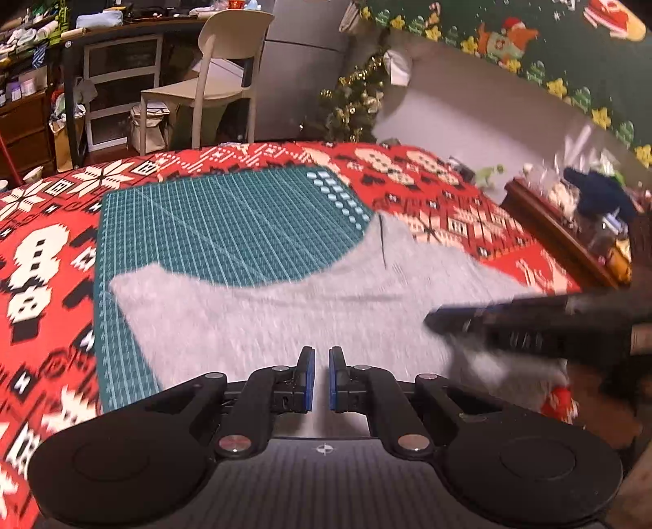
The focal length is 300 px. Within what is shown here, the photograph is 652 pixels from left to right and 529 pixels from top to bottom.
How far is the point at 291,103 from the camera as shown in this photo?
1.463 m

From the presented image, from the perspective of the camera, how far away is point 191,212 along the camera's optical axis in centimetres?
27.8

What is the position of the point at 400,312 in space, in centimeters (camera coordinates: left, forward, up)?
(-5.8, 23.0, -2.2)

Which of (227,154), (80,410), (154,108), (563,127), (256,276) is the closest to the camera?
(80,410)

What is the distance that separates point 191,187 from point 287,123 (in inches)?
58.31

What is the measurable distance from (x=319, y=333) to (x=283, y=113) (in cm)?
163.7

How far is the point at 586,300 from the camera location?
147mm

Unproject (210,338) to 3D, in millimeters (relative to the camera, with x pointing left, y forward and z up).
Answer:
(70, 175, -33)

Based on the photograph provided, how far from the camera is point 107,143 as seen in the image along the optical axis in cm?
126.7

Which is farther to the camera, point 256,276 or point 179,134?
point 179,134

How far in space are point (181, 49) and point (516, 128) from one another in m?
1.660

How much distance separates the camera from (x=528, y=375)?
0.708 ft

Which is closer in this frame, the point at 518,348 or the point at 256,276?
the point at 518,348

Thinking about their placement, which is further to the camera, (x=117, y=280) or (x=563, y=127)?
(x=563, y=127)

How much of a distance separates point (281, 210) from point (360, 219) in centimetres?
8.8

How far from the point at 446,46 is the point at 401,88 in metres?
0.346

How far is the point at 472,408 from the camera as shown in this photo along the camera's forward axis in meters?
0.076

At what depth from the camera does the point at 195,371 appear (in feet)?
0.520

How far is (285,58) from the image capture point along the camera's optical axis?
48.50 inches

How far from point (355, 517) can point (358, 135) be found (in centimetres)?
168.2

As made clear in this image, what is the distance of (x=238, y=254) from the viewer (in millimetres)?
253

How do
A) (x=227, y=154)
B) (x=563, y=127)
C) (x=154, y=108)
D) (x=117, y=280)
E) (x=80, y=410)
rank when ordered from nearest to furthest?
(x=80, y=410), (x=117, y=280), (x=227, y=154), (x=563, y=127), (x=154, y=108)

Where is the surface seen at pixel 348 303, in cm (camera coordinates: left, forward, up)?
(-1.7, 22.3, -1.5)
